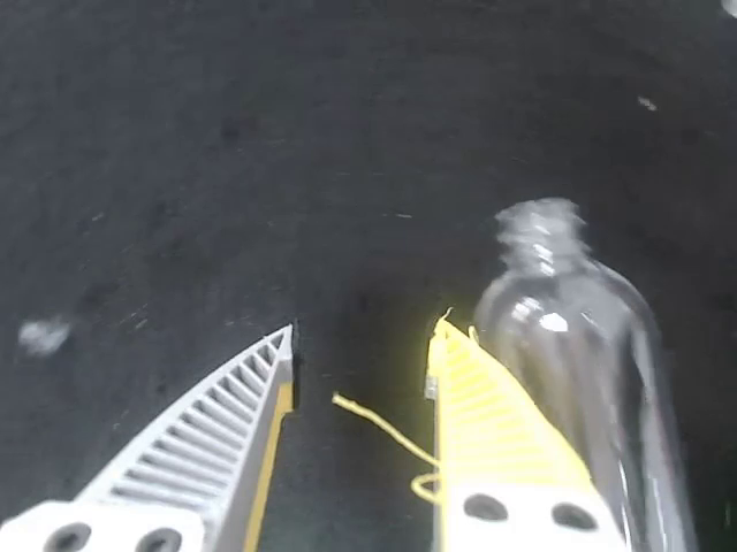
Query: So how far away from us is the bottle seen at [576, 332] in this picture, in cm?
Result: 11.4 centimetres from the camera.
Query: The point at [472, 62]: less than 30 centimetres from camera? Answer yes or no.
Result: Yes
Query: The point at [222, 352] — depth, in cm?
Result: About 15.1 centimetres from the camera.
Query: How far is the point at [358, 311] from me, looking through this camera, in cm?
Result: Around 15.2 centimetres.
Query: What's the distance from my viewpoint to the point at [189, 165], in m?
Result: It's about 0.159 metres away.
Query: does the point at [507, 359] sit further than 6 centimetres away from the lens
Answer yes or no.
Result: Yes
